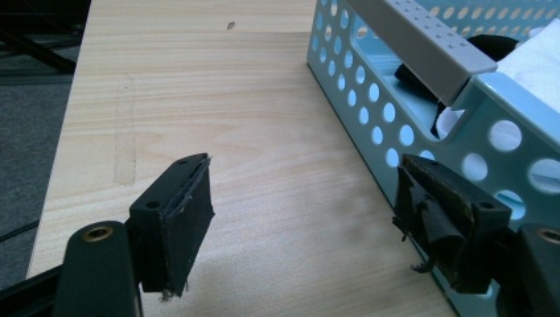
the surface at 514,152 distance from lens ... 8.3 cm
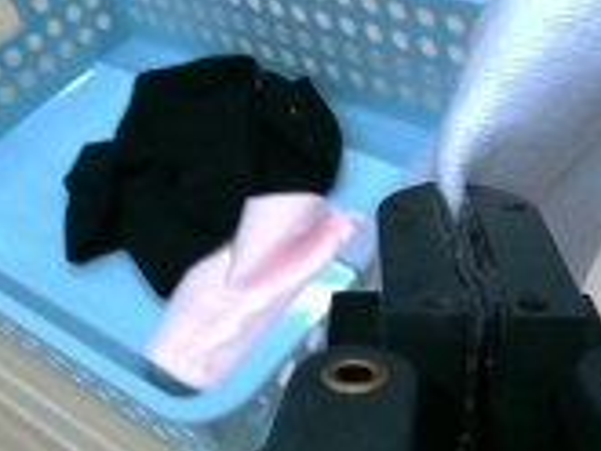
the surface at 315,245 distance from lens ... 33.2 cm
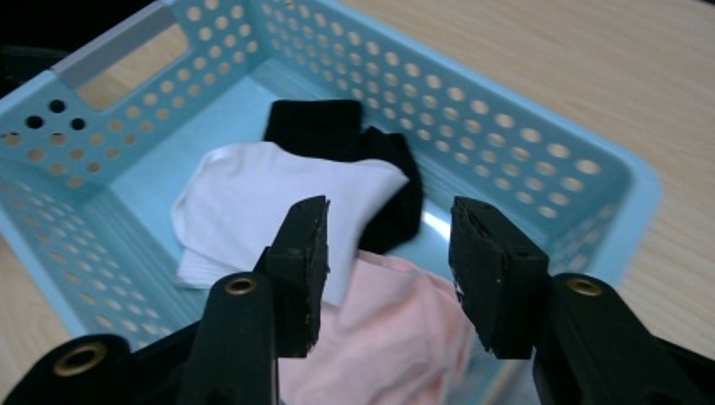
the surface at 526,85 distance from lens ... 28.9 cm
